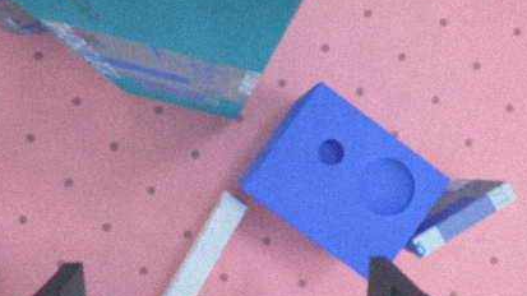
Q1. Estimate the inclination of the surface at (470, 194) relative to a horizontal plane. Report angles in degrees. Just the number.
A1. 90

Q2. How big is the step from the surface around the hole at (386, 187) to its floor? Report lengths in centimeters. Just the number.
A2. 0.4

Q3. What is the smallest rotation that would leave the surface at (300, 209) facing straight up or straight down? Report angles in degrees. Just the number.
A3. 0

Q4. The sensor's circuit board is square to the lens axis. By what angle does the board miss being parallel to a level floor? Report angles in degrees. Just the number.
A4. 8

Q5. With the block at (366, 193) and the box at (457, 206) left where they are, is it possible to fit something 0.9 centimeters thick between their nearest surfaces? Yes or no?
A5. No.

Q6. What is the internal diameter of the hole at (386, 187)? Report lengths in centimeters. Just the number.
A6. 2.8

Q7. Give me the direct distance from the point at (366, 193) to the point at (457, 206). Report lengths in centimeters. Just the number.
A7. 5.6

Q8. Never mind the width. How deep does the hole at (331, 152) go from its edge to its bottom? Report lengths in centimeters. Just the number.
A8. 0.8

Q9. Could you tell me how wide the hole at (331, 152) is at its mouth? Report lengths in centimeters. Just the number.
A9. 1.3

